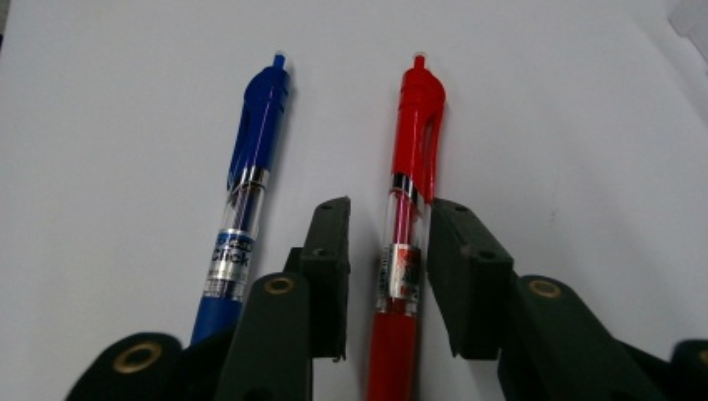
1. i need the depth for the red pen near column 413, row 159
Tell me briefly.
About 0.12 m from the camera.
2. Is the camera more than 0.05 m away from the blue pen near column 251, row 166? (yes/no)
Yes
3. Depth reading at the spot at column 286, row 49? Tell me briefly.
It's roughly 0.15 m from the lens.
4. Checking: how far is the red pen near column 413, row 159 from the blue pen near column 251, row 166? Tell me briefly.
0.05 m or so.
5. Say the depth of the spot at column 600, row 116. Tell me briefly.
Looks like 0.13 m.
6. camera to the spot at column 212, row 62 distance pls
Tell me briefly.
0.16 m or so.
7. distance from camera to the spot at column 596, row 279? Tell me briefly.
I'd say 0.11 m.
